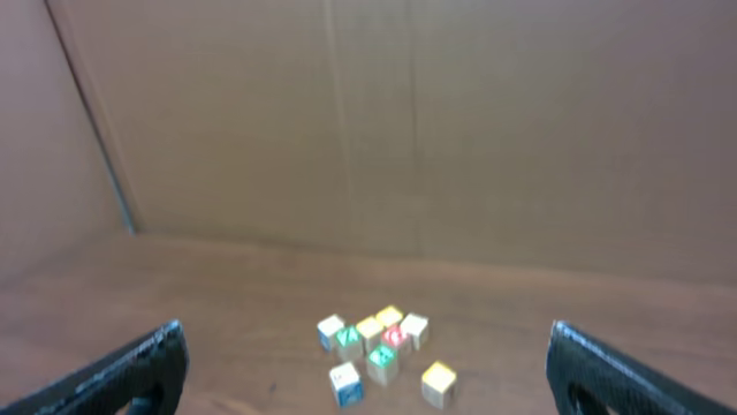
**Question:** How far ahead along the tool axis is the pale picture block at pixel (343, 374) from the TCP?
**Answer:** 24.9 centimeters

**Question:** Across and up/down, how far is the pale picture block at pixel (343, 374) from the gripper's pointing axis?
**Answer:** 2.7 centimeters to the left / 29.5 centimeters down

